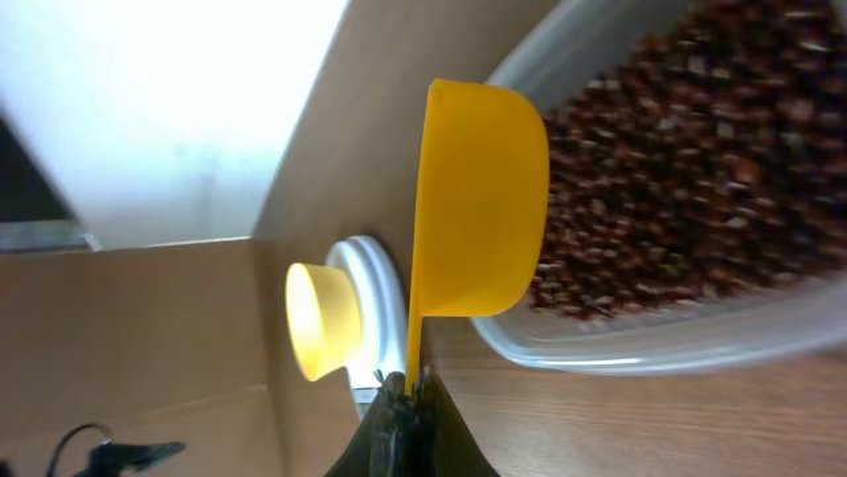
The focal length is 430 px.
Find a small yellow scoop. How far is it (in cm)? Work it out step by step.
Location: (483, 176)
Edge pixels: (414, 234), (541, 246)
Size in the image = √((541 − 414)² + (246 − 234)²) = 128 px
Physical size ≈ 3.0 cm
Distance = focal length × physical size / size in the image = 430 × 3.0 / 128 = 10.1 cm
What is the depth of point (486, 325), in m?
0.195
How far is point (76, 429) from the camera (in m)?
0.936
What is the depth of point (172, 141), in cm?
68.0
